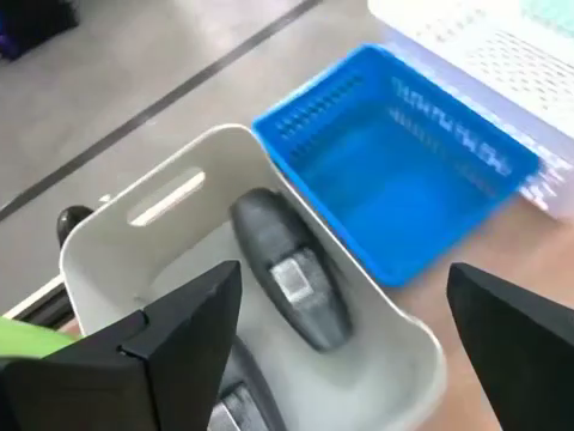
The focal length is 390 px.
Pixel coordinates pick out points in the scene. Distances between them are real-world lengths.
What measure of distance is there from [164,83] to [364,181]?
1747 mm

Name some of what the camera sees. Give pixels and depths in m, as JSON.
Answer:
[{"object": "grey bin", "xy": [153, 210], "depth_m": 0.275}]

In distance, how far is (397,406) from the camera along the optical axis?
211mm

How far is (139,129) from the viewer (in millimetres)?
1714

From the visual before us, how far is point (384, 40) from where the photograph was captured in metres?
0.259

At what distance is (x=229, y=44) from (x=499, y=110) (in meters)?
1.821

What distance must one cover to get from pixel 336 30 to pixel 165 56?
84.1 cm

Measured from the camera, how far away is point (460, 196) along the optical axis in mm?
262

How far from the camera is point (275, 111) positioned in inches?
10.78

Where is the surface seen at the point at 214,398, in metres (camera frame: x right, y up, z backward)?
(-0.017, -0.043, -0.091)

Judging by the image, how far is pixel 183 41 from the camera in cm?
193.6

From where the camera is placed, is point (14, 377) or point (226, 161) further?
point (226, 161)

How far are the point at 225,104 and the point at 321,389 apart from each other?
1.544 m

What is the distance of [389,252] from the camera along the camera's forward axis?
261 millimetres

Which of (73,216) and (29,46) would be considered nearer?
(73,216)

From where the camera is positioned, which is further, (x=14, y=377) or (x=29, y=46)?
(x=29, y=46)

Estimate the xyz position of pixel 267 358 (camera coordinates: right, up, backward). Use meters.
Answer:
(-0.013, -0.093, -0.252)

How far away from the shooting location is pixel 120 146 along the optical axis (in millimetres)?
1698
